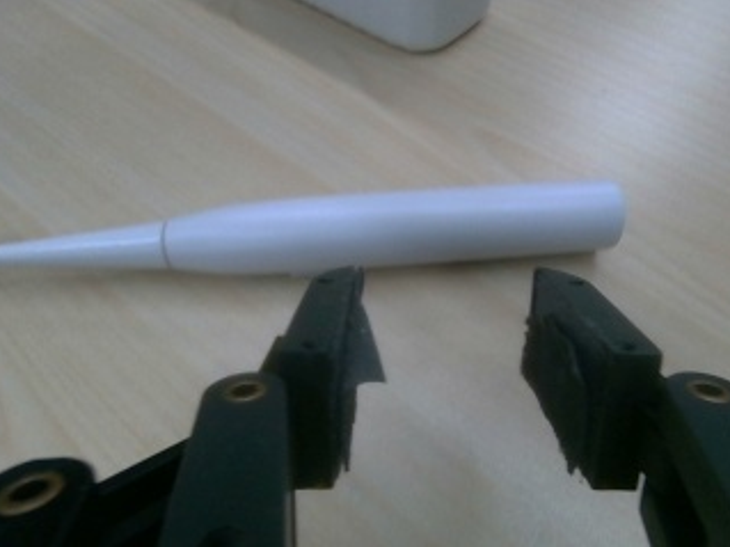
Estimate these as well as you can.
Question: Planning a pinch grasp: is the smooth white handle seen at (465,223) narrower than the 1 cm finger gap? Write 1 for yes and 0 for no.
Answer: 0

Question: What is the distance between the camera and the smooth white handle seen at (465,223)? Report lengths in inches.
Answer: 6.5 in

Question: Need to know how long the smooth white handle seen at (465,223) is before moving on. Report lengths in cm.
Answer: 15.0 cm

